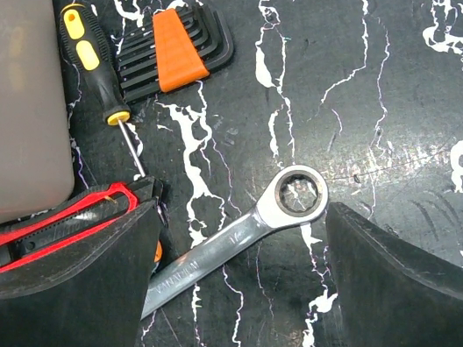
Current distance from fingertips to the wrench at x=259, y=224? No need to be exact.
0.07 m
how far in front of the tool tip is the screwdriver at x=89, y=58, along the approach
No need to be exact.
0.12 m
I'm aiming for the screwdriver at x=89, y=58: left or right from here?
left
